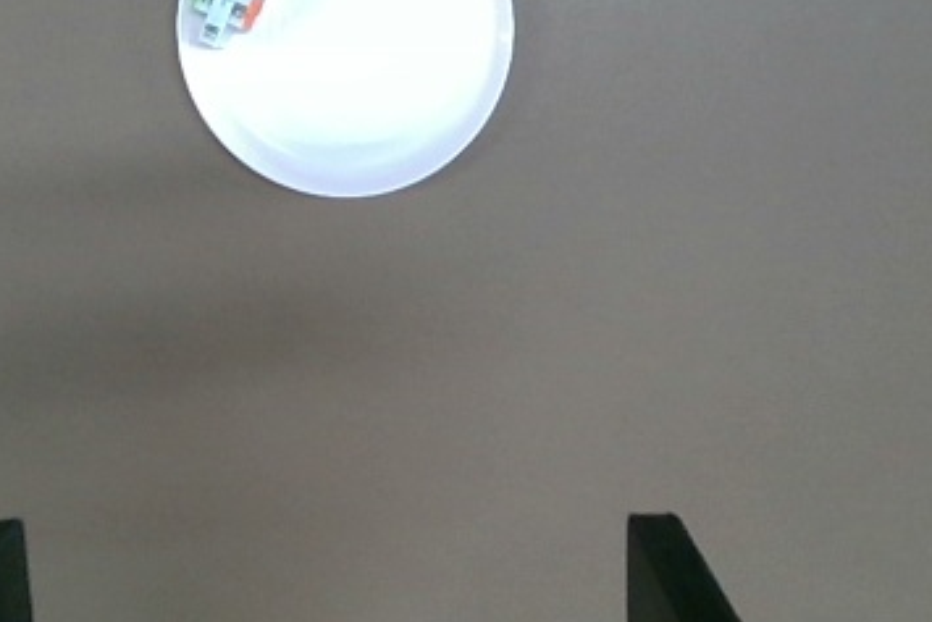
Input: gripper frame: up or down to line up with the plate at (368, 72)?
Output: up
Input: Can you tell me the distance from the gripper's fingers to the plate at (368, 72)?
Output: 428 millimeters
